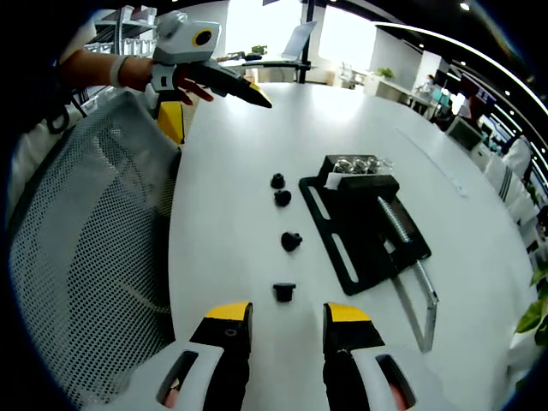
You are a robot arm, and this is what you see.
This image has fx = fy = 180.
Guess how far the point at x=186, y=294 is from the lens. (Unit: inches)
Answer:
5.4 inches
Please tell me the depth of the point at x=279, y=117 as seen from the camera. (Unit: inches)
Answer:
14.2 inches
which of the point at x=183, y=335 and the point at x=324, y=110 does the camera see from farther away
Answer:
the point at x=324, y=110
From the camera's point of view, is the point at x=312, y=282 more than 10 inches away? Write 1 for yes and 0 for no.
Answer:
0
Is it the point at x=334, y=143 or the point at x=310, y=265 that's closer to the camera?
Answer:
the point at x=310, y=265
